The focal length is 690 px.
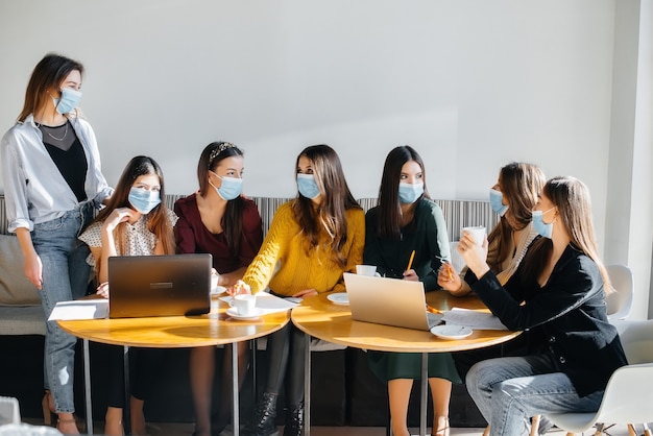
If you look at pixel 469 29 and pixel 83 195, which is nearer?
pixel 83 195

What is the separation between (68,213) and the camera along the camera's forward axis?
2.95 meters

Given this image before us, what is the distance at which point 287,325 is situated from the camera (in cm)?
278

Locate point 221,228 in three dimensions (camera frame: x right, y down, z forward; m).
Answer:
(-0.47, 0.05, 3.13)

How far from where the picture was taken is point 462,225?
149 inches

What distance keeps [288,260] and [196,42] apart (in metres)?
1.65

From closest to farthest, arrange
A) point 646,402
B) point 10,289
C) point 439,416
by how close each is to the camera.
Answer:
point 646,402
point 439,416
point 10,289

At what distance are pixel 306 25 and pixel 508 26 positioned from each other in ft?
3.85

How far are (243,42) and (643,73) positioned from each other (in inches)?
88.0

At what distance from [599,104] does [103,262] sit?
115 inches

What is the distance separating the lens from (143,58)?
3988 mm

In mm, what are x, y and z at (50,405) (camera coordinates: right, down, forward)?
(-1243, 844, 3117)

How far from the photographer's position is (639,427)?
3.13m

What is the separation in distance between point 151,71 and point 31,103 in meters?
1.17

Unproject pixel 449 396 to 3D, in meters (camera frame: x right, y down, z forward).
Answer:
(0.51, 0.74, 2.86)

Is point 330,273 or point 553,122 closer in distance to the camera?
point 330,273

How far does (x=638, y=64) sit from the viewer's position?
3.78 meters

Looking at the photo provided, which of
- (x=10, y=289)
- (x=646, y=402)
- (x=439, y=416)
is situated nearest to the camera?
(x=646, y=402)

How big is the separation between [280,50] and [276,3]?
10.4 inches

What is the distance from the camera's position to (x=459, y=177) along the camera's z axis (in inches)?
161

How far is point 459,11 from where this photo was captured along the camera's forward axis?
399 cm

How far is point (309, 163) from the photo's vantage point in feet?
9.70

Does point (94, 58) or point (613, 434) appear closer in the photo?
point (613, 434)
